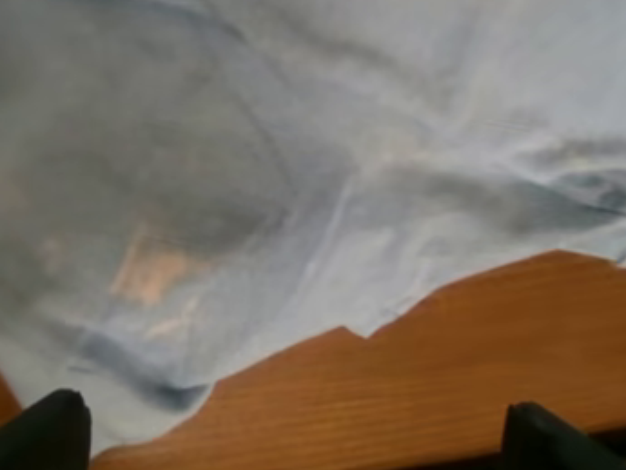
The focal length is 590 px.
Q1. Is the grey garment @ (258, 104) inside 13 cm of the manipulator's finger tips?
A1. yes

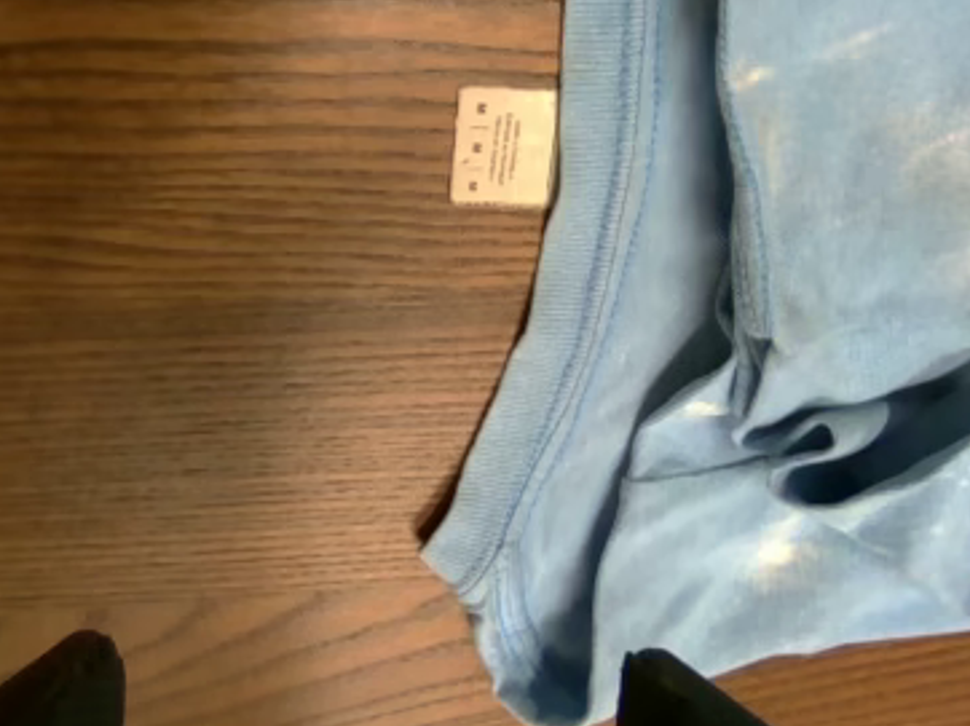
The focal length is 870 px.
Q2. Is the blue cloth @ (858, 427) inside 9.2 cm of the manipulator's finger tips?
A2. no

